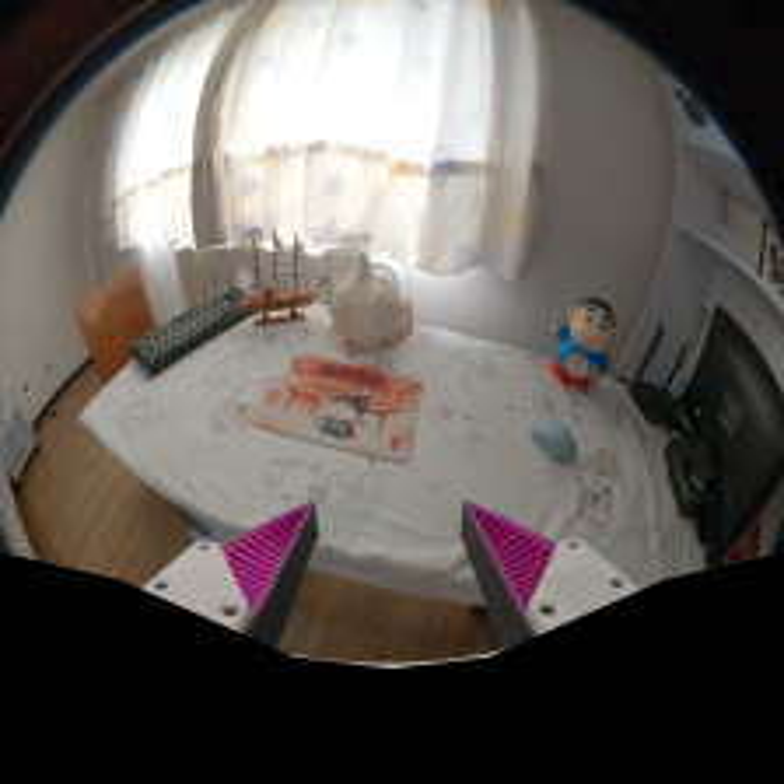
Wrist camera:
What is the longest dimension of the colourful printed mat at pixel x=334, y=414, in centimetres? 27.6 centimetres.
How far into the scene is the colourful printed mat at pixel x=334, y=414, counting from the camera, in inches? 19.6 inches.
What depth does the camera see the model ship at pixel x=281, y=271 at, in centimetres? 60.8 centimetres.
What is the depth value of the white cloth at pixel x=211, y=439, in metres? 0.420 metres.
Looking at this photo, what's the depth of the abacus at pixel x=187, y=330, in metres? 0.567 metres.
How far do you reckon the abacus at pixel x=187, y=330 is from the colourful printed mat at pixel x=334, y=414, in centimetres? 41.1 centimetres.
